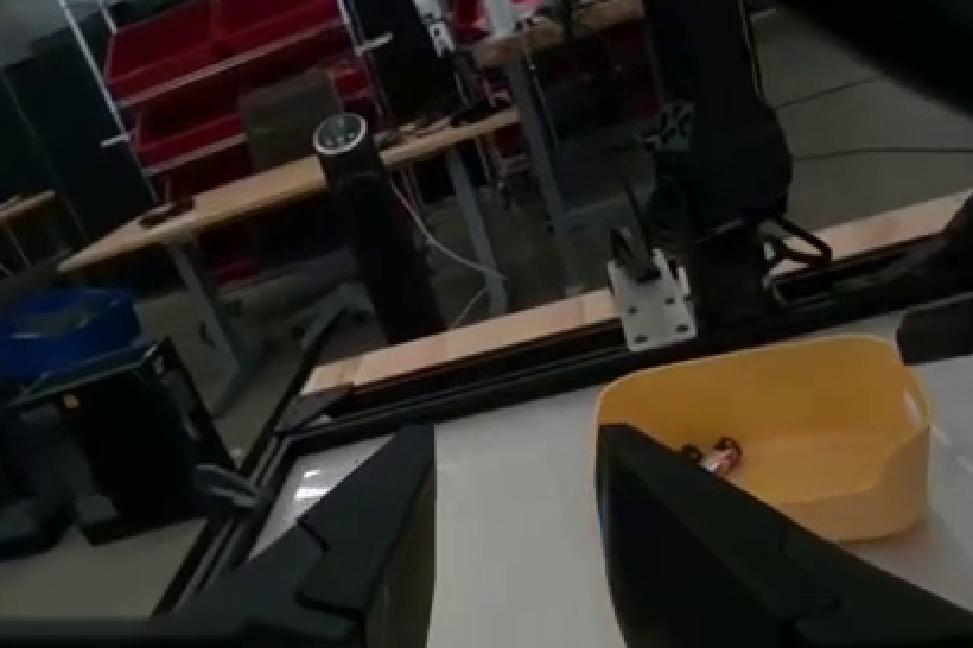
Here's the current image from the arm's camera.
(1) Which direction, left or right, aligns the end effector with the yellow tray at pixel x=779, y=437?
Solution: Looks like right.
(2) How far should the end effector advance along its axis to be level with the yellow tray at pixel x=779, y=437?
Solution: Something like 28.8 cm.
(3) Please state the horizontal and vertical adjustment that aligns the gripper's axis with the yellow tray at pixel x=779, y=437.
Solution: Move the gripper 18.0 cm right and 15.0 cm down.
